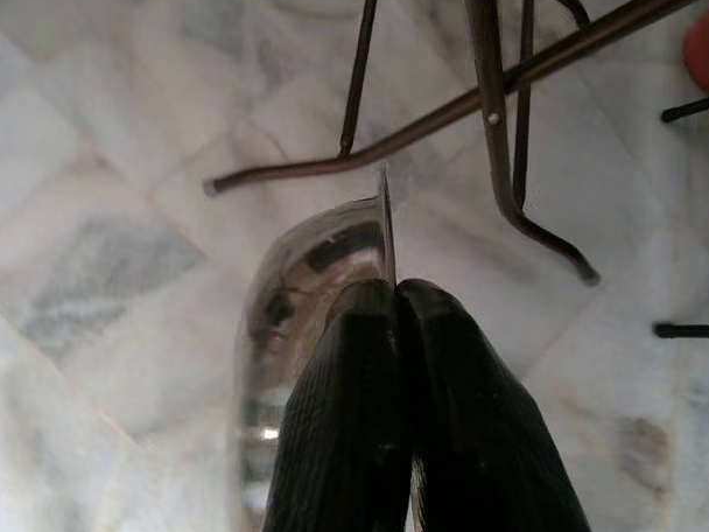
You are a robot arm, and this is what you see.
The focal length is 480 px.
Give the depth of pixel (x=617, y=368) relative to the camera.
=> 766 millimetres
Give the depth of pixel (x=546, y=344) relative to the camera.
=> 759 millimetres
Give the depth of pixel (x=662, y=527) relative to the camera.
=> 706 millimetres
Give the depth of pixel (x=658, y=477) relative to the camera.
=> 724 millimetres
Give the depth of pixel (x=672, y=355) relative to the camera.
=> 788 millimetres
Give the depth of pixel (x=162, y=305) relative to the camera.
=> 684 millimetres
